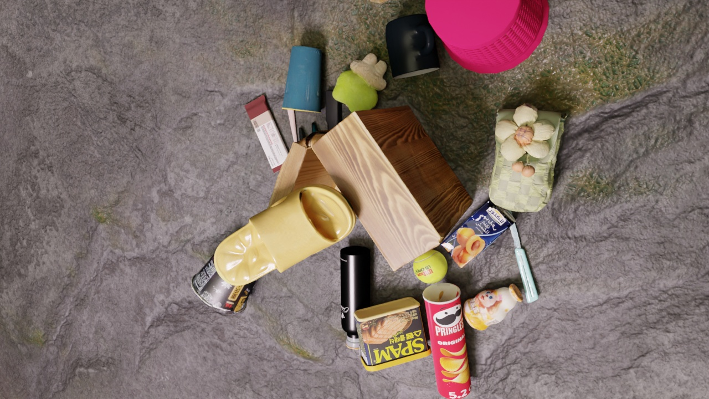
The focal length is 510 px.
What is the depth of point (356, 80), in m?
0.944
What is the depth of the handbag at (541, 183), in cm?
85.1
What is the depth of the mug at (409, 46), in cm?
88.1
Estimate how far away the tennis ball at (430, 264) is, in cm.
97.9
